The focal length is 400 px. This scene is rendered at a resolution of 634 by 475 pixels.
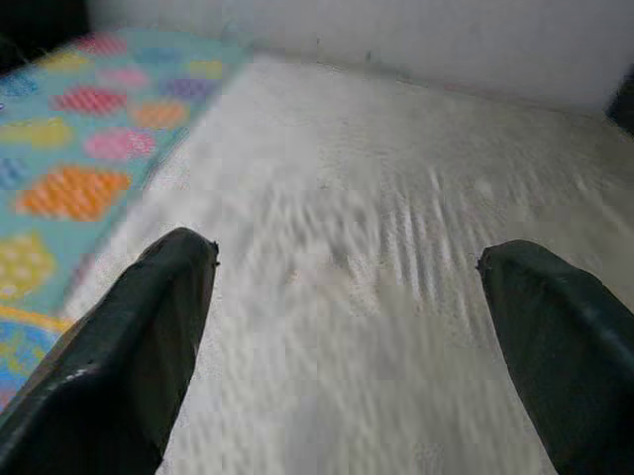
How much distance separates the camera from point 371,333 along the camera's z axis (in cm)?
51.4

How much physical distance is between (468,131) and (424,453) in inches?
36.09

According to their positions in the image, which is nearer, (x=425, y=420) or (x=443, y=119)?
(x=425, y=420)

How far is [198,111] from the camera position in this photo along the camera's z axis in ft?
3.075

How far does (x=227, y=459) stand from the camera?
0.377 metres

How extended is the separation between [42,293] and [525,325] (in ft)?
1.812

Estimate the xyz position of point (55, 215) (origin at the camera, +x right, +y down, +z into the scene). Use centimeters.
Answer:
(-38.2, -2.7, 59.7)

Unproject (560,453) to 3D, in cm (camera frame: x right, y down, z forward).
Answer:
(4.4, 4.0, 7.3)

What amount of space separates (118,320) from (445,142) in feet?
3.460

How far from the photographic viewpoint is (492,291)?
100mm

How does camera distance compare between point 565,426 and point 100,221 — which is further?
point 100,221

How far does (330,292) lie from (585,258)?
49.5 centimetres

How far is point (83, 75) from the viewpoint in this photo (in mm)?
988

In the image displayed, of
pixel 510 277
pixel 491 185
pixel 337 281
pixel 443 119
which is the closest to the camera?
pixel 510 277

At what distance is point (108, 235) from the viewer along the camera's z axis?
1.921ft

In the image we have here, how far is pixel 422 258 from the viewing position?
64.6 cm

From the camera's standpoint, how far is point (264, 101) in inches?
41.25

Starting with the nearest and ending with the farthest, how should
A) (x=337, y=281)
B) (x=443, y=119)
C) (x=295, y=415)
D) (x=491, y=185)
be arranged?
(x=295, y=415), (x=337, y=281), (x=491, y=185), (x=443, y=119)

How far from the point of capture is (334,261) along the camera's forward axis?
0.610 meters

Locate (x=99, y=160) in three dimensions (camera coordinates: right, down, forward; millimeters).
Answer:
(-386, -130, 724)

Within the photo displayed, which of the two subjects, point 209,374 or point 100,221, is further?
point 100,221

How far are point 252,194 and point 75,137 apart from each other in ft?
1.215

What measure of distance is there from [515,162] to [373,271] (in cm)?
60.8
